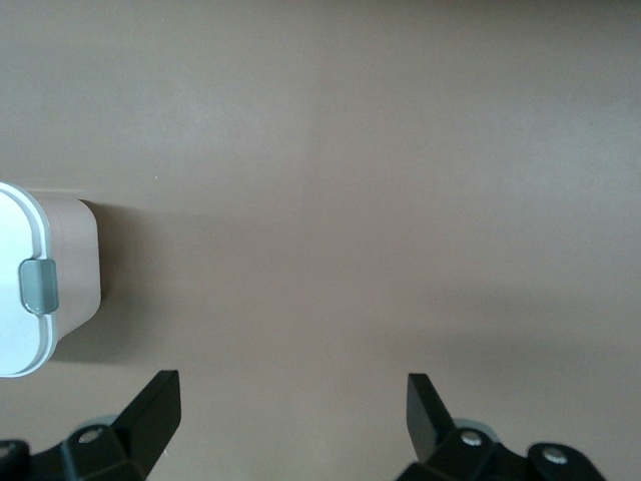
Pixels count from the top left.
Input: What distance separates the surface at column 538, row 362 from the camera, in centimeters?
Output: The camera is 57.6 centimeters from the surface at column 538, row 362.
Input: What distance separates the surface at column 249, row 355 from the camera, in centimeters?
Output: The camera is 60.1 centimeters from the surface at column 249, row 355.
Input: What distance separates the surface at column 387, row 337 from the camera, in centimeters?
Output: The camera is 58.4 centimeters from the surface at column 387, row 337.
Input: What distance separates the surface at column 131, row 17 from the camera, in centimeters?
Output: The camera is 54.7 centimeters from the surface at column 131, row 17.
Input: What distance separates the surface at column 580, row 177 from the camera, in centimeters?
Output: The camera is 54.0 centimeters from the surface at column 580, row 177.
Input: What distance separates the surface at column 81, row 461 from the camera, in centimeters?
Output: The camera is 9.9 centimeters from the surface at column 81, row 461.
